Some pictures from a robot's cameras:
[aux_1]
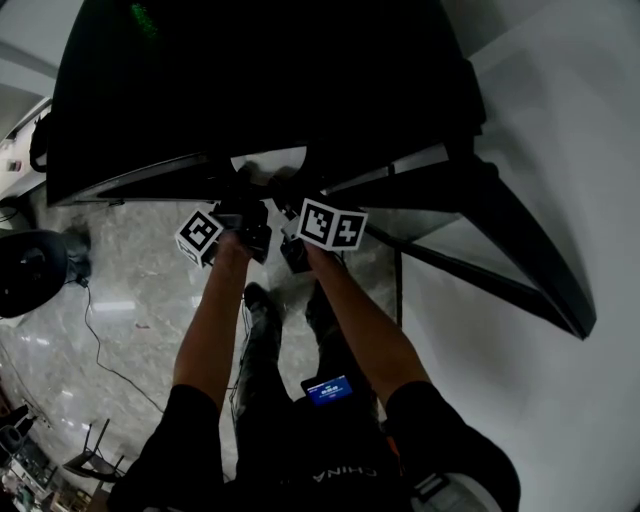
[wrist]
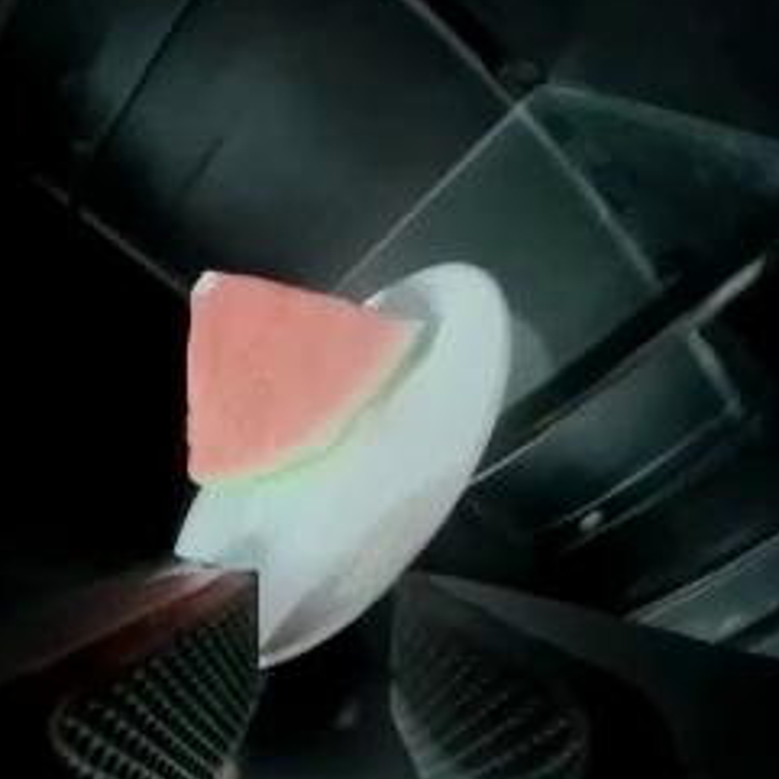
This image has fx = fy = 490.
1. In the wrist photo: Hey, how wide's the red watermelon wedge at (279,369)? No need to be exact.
6 cm
